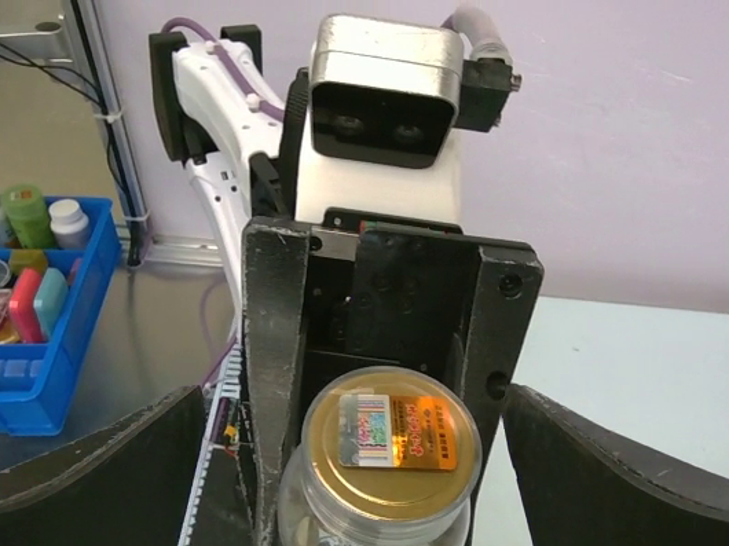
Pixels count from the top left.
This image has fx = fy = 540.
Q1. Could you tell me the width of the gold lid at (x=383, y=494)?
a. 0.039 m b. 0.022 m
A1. a

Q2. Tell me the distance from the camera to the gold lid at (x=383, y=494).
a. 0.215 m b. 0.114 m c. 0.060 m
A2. b

